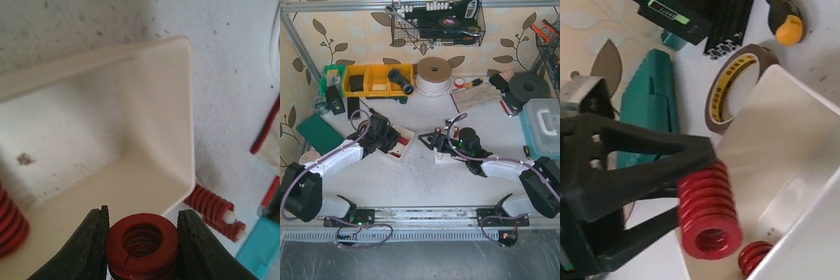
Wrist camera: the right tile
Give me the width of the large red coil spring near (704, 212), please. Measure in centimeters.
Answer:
2.8 cm.
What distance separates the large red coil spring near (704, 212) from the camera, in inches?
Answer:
7.3 in.
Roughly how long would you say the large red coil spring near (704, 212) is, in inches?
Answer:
1.8 in.
